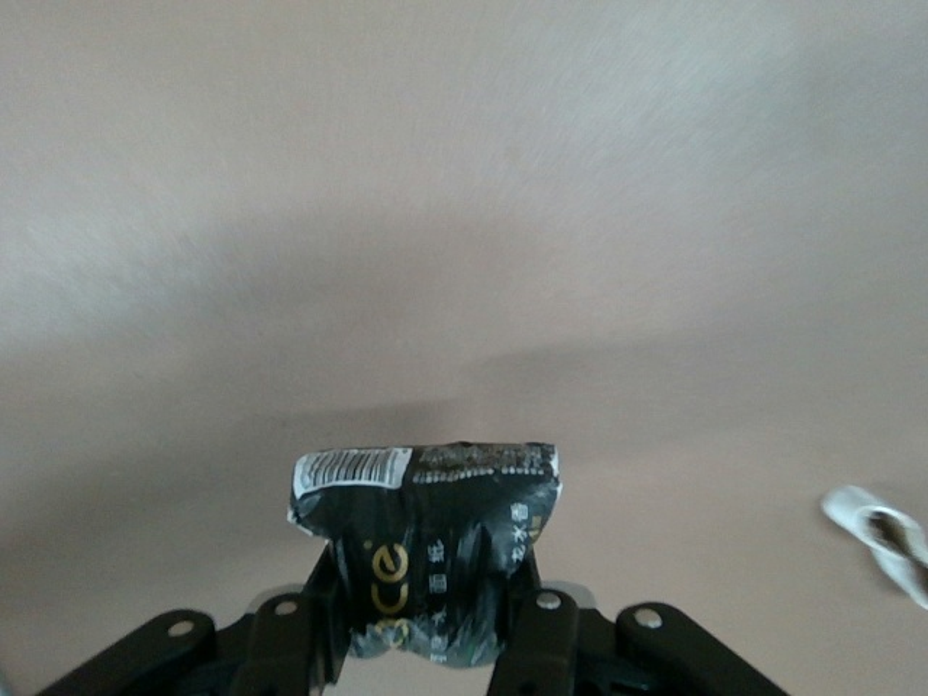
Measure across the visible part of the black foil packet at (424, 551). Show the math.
True span ≈ 4.7 cm
Edge pixels: (424, 447), (424, 656)
Span in pixels = 656 - 447 = 209 px
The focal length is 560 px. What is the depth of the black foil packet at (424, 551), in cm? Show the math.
Depth = focal length × true span / span in pixels = 560 × 4.7 / 209 = 12.6 cm
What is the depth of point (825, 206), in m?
0.204
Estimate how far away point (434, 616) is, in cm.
12.3
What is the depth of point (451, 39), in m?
0.188
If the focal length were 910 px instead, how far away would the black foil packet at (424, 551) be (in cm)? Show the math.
Depth = focal length × true span / span in pixels = 910 × 4.7 / 209 = 20.5 cm
